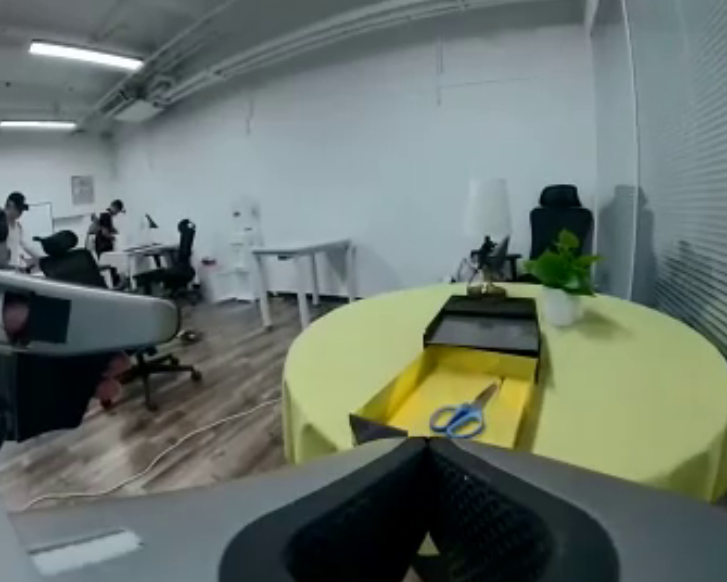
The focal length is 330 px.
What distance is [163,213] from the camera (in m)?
5.17

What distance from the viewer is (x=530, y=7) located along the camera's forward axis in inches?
80.95

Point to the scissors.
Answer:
(467, 411)

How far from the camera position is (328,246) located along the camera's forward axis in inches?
123.93

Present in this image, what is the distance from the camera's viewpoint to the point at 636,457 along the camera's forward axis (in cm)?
29.5

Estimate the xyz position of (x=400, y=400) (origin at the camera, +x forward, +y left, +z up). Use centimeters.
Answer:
(49.1, -5.3, -16.9)

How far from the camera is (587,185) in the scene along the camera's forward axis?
86.94 inches

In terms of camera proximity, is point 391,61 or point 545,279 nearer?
point 545,279

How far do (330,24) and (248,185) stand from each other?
7.285 feet

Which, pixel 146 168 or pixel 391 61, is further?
pixel 146 168

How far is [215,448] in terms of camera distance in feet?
5.02

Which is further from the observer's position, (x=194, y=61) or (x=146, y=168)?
(x=146, y=168)

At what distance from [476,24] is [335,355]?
3225 millimetres

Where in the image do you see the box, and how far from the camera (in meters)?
(413, 411), 0.471 meters

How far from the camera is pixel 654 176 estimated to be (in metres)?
0.89

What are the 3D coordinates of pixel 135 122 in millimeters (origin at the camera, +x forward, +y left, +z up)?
(5195, 4318, 2954)

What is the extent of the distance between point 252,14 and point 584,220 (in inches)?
165.20

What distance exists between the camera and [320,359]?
0.69m

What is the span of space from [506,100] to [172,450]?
339.8 cm
